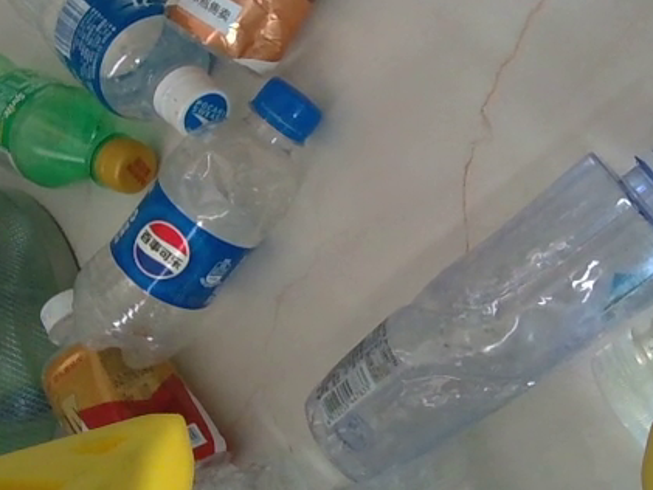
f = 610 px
To spot the green bottle at (42, 127) near the beginning of an edge-to-edge sweep of the photo, should the sweep begin at the right or left edge? Left
Taking horizontal pixel position as a number rising toward the right, does the green bottle at (42, 127) score lower than the frosted translucent bottle at (587, 256)? Yes
If the green bottle at (42, 127) were picked up and set down right beside the frosted translucent bottle at (587, 256), would it have moved mostly toward the camera or away from the camera? Toward the camera
If the camera swivels sideways, in which direction, right or left, does the frosted translucent bottle at (587, 256) get centred before it is lost? Right
